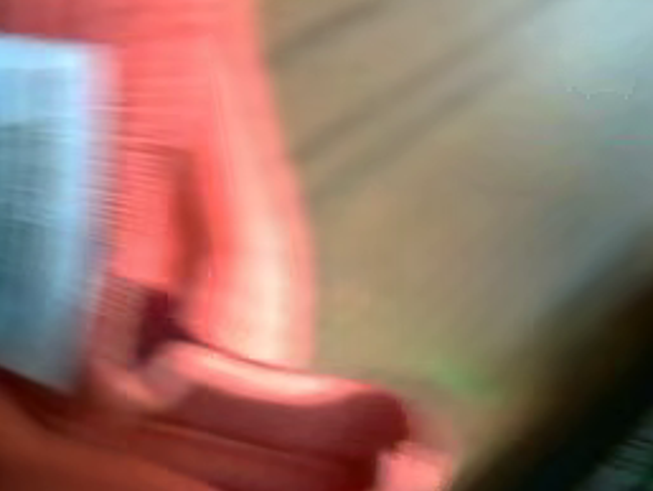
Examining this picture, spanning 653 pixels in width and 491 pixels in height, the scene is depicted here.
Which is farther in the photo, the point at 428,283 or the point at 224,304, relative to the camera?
the point at 428,283

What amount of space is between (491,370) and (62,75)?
140 mm

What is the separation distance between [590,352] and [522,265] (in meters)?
0.050

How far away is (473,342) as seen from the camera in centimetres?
20.9

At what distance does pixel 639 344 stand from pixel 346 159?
14.2 cm

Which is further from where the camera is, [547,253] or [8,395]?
[547,253]

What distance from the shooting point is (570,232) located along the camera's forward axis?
223 mm

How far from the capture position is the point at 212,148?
0.479 ft

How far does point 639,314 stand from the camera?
0.258 metres

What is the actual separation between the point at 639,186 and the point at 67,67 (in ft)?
0.561

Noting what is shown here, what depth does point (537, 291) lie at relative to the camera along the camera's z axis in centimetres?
22.0

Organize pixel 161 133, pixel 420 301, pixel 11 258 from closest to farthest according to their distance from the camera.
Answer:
pixel 11 258 → pixel 161 133 → pixel 420 301

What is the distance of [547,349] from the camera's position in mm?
231

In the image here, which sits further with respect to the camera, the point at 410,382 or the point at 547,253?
the point at 547,253

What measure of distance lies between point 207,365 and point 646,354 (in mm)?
168

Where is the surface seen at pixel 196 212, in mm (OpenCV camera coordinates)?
(-23, -6, 146)

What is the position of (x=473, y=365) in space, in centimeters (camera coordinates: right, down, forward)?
(3.6, 3.0, 21.1)

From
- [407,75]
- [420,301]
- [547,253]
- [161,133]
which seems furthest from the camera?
[547,253]

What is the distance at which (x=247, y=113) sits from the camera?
148 mm

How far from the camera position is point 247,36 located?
14.4cm

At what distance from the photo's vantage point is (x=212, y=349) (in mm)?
150

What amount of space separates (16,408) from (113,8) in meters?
0.064

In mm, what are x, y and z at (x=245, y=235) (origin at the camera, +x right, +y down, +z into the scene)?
(-15, -2, 153)
